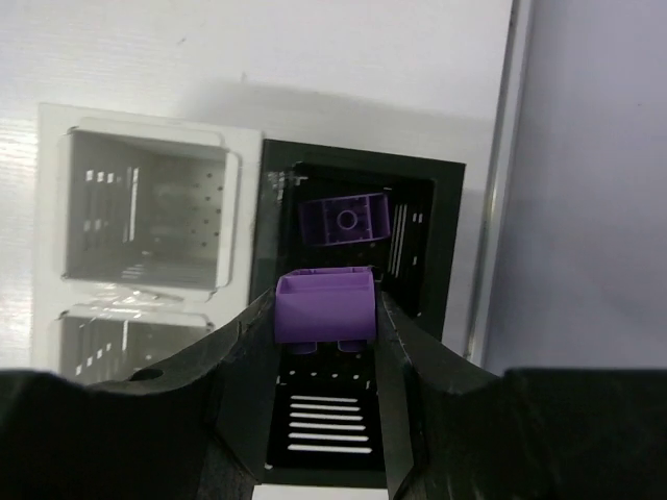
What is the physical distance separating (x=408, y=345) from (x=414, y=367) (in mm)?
13

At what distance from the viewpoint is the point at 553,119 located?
0.33 metres

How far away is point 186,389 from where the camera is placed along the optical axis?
61 mm

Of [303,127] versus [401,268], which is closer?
[401,268]

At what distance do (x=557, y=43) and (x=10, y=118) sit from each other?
0.43 m

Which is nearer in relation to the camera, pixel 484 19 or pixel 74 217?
pixel 74 217

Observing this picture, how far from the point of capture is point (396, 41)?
0.33 meters

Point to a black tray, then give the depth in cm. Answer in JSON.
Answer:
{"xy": [447, 240], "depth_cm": 22.0}

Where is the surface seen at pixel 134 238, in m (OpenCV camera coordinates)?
(-0.148, -0.007, 0.291)

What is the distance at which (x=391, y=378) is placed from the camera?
0.09 metres

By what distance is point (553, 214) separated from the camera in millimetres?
320

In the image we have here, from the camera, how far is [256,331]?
104 mm

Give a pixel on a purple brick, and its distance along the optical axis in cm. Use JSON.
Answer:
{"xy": [325, 295], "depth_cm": 12.8}

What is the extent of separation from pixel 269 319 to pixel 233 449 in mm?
43

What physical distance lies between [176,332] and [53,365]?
0.11 meters

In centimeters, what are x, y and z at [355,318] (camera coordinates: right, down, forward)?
(0.4, 2.2, 12.6)

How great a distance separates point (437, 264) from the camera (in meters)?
0.22

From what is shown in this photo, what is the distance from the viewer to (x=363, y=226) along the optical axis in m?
0.27

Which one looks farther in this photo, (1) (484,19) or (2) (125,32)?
(1) (484,19)
